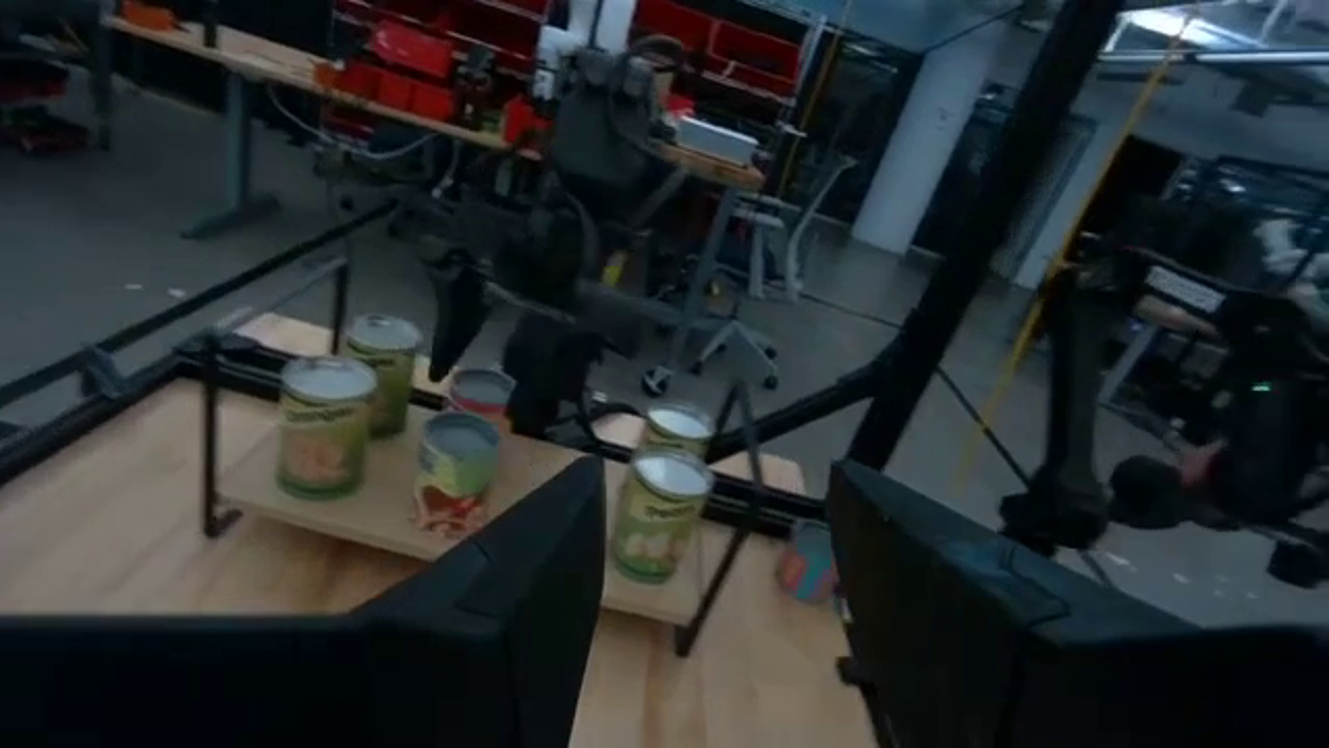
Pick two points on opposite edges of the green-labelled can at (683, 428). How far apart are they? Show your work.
Actual size ~ 6.4 cm
Edge pixels: (647, 425), (713, 432)
Size in the image = sqrt((713 - 647)**2 + (432 - 425)**2) = 66 px
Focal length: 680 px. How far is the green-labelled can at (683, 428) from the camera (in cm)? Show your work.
Distance = focal length * actual size / size in the image = 680 * 6.4 / 66 = 65.9 cm
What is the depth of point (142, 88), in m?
4.337
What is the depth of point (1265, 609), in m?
2.884
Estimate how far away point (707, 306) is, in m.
3.541
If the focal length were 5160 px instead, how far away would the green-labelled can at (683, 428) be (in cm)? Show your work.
Distance = focal length * actual size / size in the image = 5160 * 6.4 / 66 = 500.4 cm
